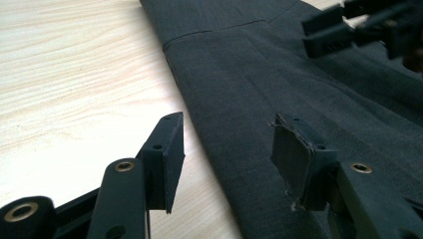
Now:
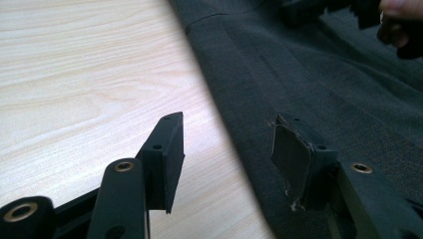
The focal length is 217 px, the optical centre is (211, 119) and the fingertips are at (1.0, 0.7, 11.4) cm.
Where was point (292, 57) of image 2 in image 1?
[280, 77]
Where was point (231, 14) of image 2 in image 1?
[215, 30]
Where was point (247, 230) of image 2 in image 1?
out of view
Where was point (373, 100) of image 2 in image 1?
[361, 124]
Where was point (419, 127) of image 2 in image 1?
[411, 152]
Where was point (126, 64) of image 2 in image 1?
[92, 94]
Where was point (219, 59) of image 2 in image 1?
[204, 83]
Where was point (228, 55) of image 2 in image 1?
[214, 78]
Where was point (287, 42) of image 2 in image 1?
[275, 61]
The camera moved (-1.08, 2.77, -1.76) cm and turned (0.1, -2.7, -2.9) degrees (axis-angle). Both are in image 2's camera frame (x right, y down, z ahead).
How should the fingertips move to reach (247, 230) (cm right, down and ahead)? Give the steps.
Same point in image 1: out of view, so can't triangulate
Depth by eye ≈ 14.5 cm
Right of the camera = (x - centre x) × depth / focal length = (247 - 211) × 14.5 / 217 = 2.4 cm
Down from the camera = (y - centre y) × depth / focal length = (230 - 119) × 14.5 / 217 = 7.4 cm
From the fingertips = (right, down, depth) - fingertips = (2.4, 7.4, 14.5) - (1.0, 0.7, 11.4) = (1.4, 6.7, 3.1) cm
Between the fingers? no
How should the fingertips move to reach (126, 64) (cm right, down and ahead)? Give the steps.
Same point in image 1: (92, 94)
Lens distortion: small
Corrected for the turn = (92, 94) rotated by (-0.1, 2.7, 2.9) degrees = (106, 89)
Parallax in y = 89 - 64 = 25 px
Pixels from centre = 89 - 119 = -30 px
Depth = (focal length × move down - pixels from centre × move ahead) / parallax = (217 × 2.77 - (-30) × (-1.76)) / 25 = (601.09 - 52.8) / 25 = 548.29 / 25 = 21.9 cm
Right of the camera = (x - centre x) × depth / focal length = (126 - 211) × 21.9 / 217 = -8.6 cm
Down from the camera = (y - centre y) × depth / focal length = (64 - 119) × 21.9 / 217 = -5.6 cm
From the fingertips = (right, down, depth) - fingertips = (-8.6, -5.6, 21.9) - (1.0, 0.7, 11.4) = (-9.6, -6.3, 10.5) cm
Between the fingers? no
